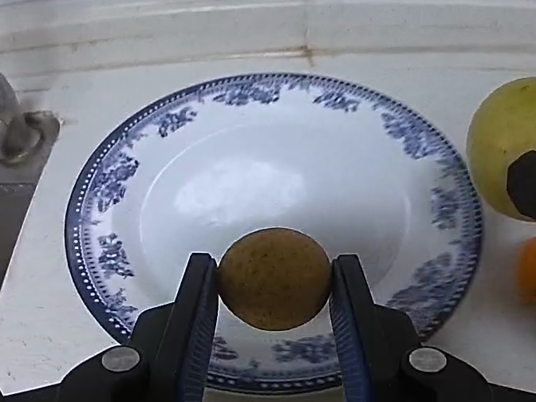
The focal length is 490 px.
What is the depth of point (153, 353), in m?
0.079
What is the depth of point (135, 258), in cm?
23.3
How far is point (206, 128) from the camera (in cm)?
30.9
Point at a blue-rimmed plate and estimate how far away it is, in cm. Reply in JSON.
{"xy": [218, 161], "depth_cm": 28.9}
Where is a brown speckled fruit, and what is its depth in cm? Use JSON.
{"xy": [276, 277], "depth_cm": 11.0}
